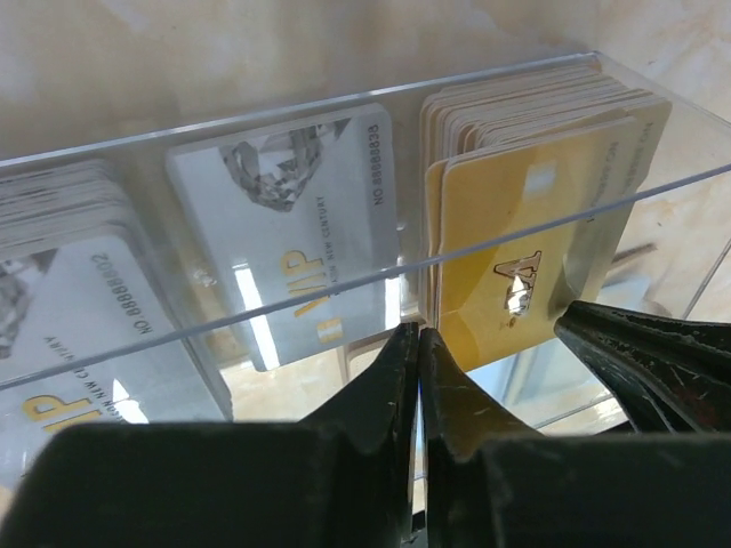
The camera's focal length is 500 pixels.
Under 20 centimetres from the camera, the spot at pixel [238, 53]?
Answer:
Yes
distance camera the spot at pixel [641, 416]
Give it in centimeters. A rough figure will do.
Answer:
14 centimetres
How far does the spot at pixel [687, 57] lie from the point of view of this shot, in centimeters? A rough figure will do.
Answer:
15 centimetres
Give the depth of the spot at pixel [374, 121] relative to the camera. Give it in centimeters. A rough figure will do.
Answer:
13 centimetres
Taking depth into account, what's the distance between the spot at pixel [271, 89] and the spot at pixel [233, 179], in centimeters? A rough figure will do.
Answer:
2 centimetres
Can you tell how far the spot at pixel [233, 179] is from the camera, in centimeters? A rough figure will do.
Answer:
12 centimetres
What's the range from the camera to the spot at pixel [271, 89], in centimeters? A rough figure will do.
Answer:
12 centimetres
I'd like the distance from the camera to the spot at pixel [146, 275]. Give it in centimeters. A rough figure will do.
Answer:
11 centimetres
